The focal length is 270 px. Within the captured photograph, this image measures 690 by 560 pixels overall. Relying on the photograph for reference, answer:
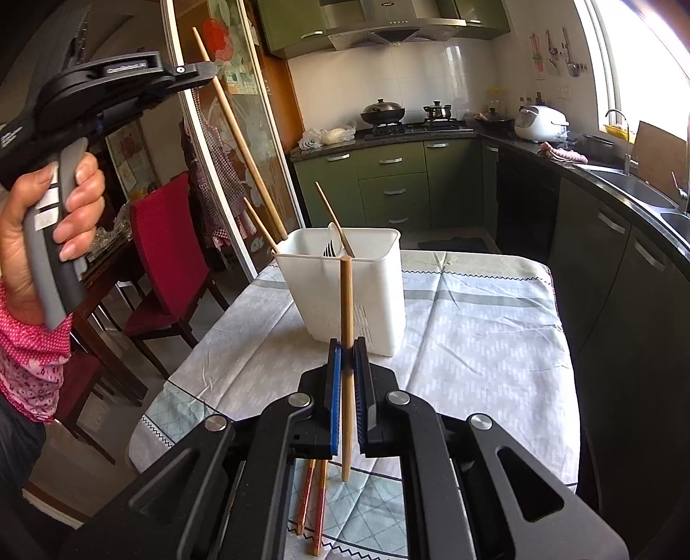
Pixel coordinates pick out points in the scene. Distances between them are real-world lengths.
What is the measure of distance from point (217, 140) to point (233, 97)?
1.111 feet

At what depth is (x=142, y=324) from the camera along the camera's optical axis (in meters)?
1.03

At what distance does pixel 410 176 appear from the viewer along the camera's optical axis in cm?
162.8

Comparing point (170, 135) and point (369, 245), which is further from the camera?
point (170, 135)

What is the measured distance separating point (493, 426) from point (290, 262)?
0.871 ft

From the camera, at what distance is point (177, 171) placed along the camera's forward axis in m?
2.27

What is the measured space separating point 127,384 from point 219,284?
3.946 feet

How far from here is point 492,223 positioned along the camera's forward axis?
1558 mm

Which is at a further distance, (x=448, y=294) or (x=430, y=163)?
(x=430, y=163)

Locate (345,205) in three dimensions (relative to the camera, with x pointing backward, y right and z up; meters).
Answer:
(-1.816, 0.018, 0.558)

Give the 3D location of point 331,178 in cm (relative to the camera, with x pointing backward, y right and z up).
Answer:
(-169.8, -7.6, 71.9)

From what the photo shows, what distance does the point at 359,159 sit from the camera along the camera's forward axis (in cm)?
160.0

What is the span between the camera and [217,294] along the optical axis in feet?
4.75

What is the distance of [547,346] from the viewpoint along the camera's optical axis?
0.902ft

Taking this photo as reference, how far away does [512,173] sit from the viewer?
1.07 metres

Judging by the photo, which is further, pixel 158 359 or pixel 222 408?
pixel 158 359

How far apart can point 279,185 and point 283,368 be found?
4.520ft

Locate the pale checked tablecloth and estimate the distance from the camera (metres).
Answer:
[475, 345], 0.318 metres
